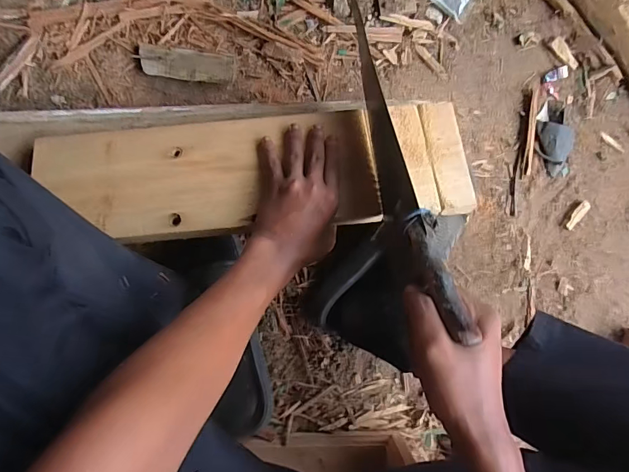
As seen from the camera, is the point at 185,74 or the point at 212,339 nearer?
the point at 212,339

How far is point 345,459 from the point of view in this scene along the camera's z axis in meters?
0.54

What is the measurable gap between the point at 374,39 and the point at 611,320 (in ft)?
1.69

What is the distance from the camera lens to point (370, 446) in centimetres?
54.3

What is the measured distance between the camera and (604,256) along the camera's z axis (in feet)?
1.92

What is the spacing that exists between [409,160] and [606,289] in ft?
1.24

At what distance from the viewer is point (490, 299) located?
1.888 ft

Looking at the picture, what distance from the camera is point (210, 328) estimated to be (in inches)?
10.82

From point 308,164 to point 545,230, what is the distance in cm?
37.0

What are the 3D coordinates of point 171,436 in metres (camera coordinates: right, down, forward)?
(-0.078, 0.109, 0.228)

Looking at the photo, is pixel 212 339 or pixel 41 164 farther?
pixel 41 164

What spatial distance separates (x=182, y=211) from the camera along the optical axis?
1.438ft

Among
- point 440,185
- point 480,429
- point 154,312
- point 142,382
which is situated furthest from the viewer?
point 440,185

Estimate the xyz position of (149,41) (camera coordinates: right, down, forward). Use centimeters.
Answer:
(-21.8, -25.7, 55.2)

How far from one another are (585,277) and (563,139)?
19.5 cm

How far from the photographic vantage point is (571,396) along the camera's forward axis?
0.38 metres

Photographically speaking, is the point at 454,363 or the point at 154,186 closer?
the point at 454,363

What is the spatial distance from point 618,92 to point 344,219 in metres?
0.46

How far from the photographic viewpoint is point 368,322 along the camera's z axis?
502mm

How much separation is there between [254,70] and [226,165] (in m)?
0.19

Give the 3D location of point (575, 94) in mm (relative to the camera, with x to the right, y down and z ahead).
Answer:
(369, -199, 586)

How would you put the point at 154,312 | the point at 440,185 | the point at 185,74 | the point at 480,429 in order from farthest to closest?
the point at 185,74, the point at 440,185, the point at 154,312, the point at 480,429

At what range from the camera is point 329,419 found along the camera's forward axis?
562mm
